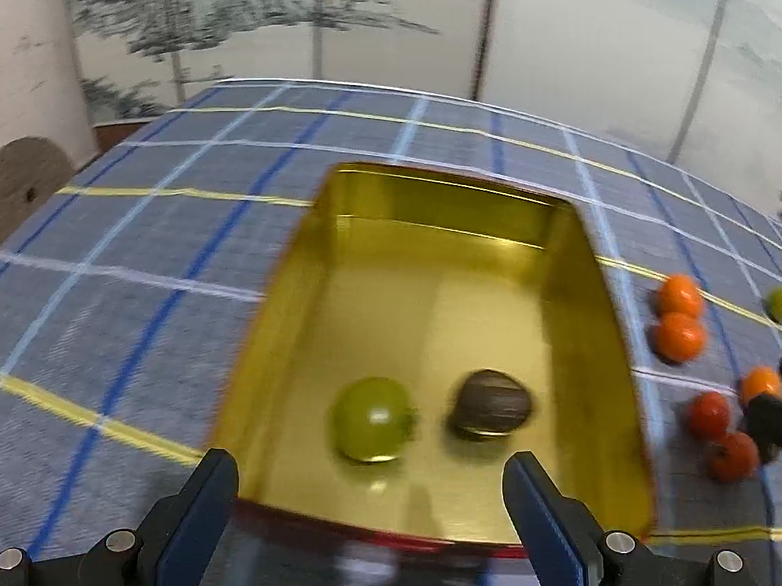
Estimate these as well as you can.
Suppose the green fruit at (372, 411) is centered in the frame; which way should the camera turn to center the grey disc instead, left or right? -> left
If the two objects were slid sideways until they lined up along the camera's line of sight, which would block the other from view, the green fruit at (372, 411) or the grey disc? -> the green fruit
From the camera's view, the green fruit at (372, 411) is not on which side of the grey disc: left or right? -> left
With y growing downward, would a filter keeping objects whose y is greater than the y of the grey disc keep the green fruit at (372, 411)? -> yes
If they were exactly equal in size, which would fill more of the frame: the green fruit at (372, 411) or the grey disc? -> the green fruit
